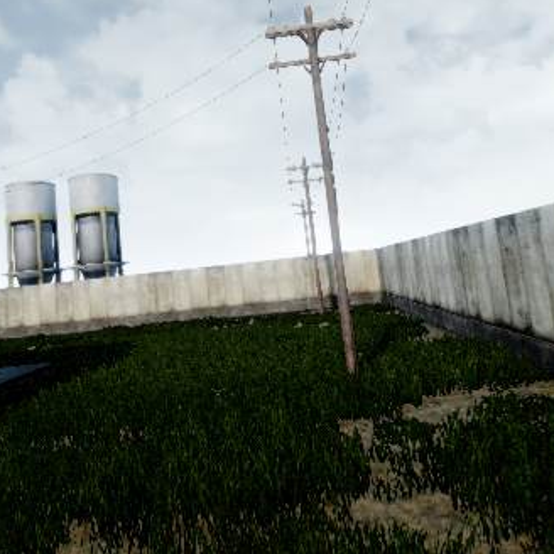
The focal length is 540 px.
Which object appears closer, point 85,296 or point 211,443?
point 211,443

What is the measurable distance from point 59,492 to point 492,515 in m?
5.70

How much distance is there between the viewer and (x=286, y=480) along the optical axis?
743 centimetres

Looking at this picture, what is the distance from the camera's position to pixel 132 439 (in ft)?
34.4

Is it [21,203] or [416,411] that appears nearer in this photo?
[416,411]

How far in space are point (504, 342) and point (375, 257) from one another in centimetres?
2293

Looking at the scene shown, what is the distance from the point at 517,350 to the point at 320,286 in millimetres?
20052

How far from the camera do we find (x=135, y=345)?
25211 millimetres

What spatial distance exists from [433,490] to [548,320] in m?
6.62

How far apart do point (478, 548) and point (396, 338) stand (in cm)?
1449

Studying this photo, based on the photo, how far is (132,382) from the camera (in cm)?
1591

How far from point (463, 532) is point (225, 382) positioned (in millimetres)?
8515

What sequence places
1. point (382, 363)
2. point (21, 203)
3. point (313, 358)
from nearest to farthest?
1. point (382, 363)
2. point (313, 358)
3. point (21, 203)

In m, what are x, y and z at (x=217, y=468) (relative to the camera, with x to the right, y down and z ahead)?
(-0.85, 2.59, 7.84)

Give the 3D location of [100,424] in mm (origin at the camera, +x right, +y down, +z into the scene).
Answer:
(-3485, 2836, 10927)

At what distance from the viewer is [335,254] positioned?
13868 mm

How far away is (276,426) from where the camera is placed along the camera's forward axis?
10050 millimetres

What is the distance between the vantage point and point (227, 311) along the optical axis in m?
38.0

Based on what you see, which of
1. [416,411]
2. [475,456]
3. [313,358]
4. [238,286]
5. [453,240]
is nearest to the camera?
[475,456]

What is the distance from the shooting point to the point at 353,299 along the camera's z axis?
3766 cm

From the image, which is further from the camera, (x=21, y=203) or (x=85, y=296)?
(x=21, y=203)

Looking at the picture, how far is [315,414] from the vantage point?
10.3m

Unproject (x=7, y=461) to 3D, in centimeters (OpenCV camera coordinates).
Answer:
(-436, 293, 900)
